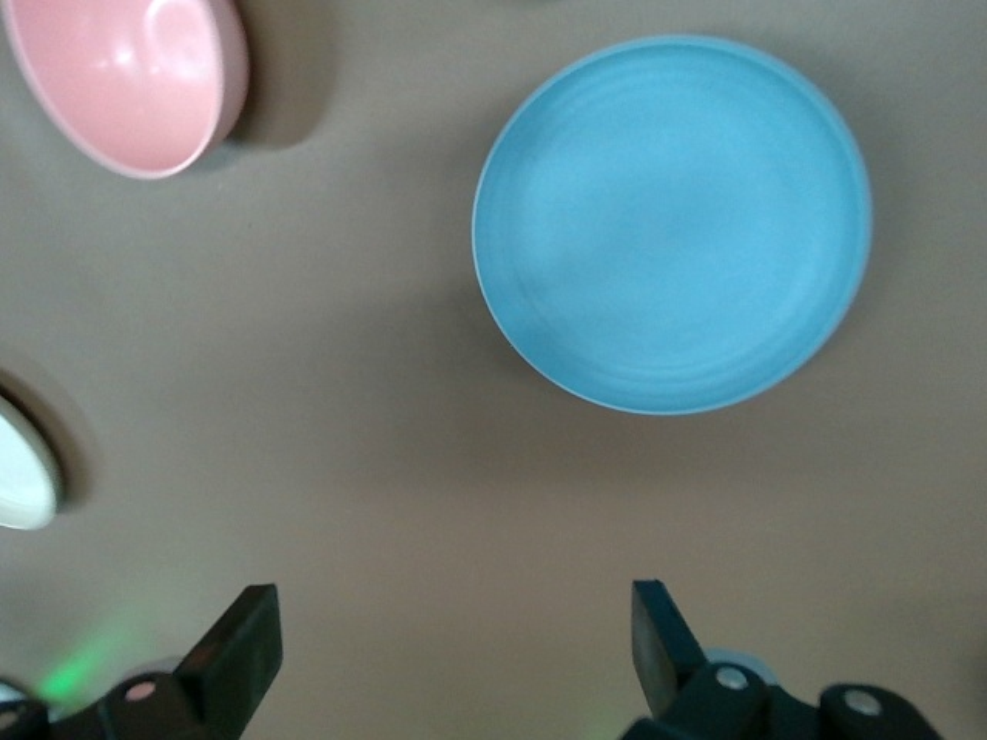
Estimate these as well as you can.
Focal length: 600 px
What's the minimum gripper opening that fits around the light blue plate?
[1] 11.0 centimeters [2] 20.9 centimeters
2
